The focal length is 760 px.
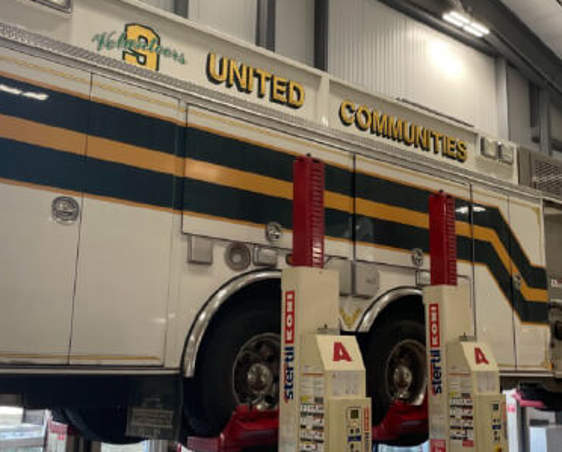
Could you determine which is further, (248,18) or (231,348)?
(248,18)

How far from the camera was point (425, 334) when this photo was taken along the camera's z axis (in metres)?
5.49

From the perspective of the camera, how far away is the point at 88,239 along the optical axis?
3.84 metres

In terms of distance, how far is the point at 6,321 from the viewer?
3569 millimetres

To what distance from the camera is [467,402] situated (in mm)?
4914

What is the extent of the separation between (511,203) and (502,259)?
1.82 ft

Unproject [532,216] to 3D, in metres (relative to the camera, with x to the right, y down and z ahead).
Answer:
(2.26, -0.08, 6.63)

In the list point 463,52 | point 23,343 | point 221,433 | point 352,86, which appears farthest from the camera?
point 463,52

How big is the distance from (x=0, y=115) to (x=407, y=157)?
2.93 meters

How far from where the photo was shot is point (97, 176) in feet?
12.8

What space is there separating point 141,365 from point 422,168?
107 inches

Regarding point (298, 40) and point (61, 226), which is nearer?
point (61, 226)

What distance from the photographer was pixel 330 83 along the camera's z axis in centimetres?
522

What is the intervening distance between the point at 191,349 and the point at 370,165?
1935 millimetres

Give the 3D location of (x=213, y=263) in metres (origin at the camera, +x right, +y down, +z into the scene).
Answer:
(-0.37, 0.21, 4.28)

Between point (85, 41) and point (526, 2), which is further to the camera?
point (526, 2)

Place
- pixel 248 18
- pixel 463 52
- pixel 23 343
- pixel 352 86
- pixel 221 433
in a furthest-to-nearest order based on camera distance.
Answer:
pixel 463 52 > pixel 248 18 > pixel 352 86 > pixel 221 433 > pixel 23 343

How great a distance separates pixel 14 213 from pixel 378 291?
249 centimetres

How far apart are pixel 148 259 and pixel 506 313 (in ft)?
10.9

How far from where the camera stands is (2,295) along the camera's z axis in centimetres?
357

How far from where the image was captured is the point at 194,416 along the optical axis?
4.37 metres

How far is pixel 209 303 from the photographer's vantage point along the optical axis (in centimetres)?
422

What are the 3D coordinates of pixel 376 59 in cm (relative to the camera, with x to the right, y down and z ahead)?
(151, -261, 1181)
